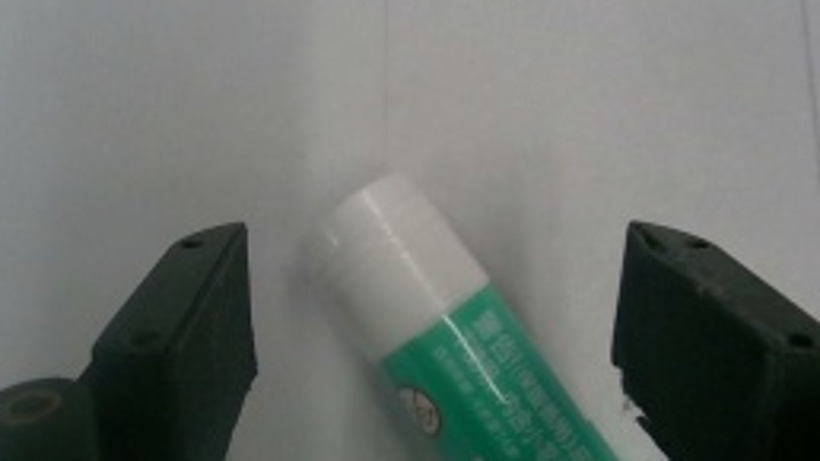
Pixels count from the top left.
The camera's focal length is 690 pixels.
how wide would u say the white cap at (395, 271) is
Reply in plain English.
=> Edge to edge, the white cap at (395, 271) spans 0.9 in.
